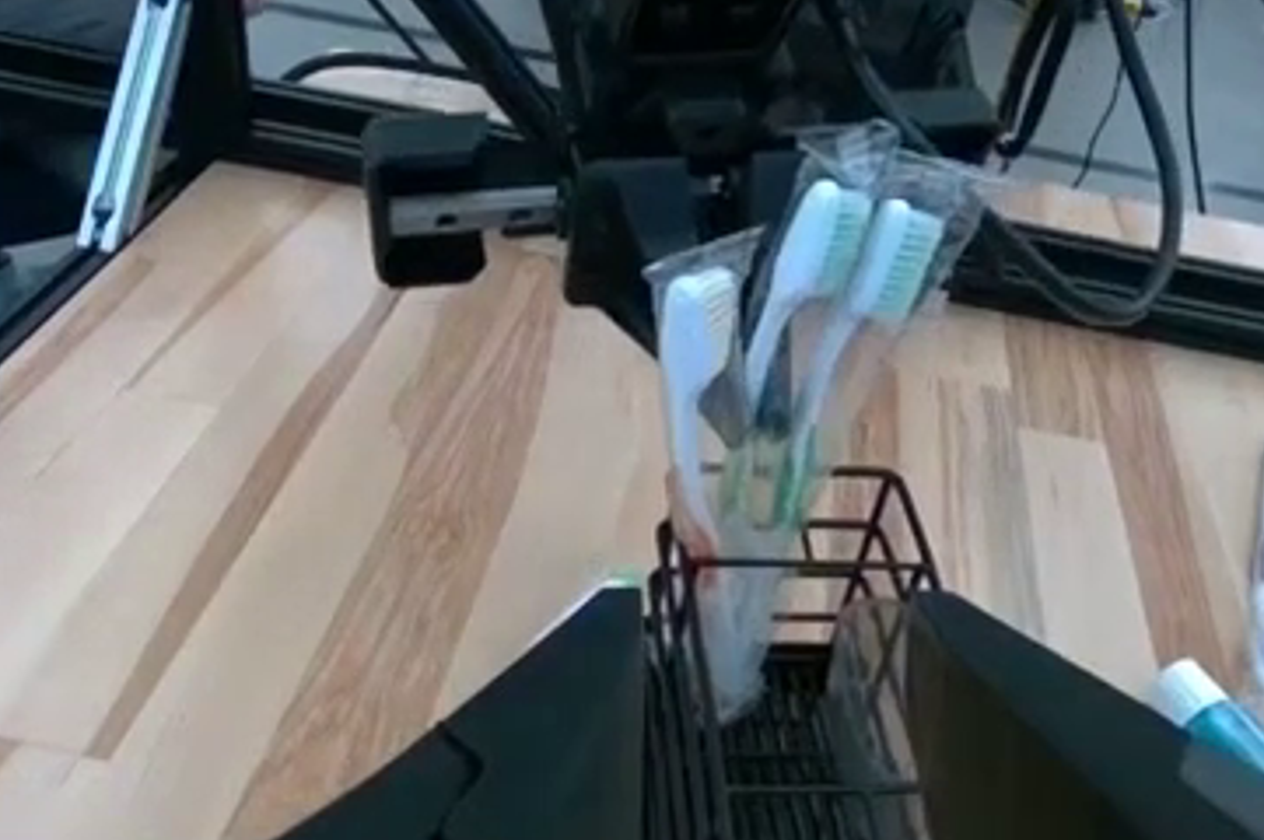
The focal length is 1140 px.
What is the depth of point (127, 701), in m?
0.370
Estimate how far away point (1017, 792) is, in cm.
7.9
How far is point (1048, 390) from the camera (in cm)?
58.1
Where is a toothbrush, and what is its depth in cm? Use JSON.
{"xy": [705, 295], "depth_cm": 28.3}
